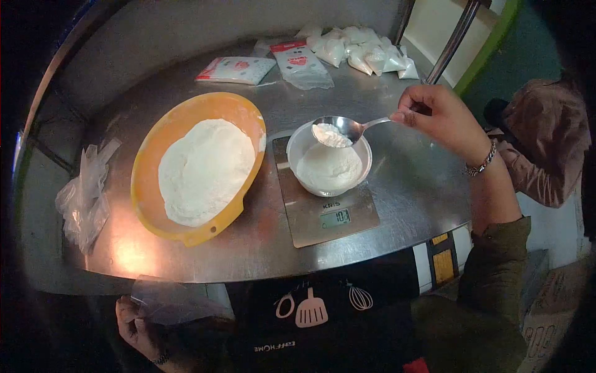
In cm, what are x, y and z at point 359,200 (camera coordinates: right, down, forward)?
(8.5, 1.0, 29.8)

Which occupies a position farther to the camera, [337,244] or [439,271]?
[439,271]

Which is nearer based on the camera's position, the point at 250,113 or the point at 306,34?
the point at 250,113

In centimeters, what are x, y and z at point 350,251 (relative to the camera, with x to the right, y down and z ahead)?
(7.1, 9.0, 28.3)

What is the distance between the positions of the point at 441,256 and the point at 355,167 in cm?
133.5

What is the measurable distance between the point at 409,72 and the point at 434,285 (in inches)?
52.40

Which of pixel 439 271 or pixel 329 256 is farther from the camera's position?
pixel 439 271

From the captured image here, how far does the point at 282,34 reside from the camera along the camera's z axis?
46.2cm

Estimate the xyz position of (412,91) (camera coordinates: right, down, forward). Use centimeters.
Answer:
(12.0, -11.6, 16.8)

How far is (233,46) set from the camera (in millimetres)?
440

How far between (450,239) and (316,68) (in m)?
1.532

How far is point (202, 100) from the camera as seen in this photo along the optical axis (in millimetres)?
252

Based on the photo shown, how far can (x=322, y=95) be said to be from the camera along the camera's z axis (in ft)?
1.297

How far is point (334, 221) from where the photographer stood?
29.0 centimetres

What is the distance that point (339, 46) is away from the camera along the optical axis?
39.9 cm

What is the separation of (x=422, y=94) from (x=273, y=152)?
25.4 cm

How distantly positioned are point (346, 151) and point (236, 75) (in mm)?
348

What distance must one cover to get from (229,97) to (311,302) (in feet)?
1.130

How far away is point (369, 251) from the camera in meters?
0.285

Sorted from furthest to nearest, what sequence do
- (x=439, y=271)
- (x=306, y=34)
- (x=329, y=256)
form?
(x=439, y=271)
(x=306, y=34)
(x=329, y=256)

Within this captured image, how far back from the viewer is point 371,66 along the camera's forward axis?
41.8cm

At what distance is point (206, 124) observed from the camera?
0.966ft

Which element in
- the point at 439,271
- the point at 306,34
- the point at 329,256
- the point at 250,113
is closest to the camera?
the point at 250,113
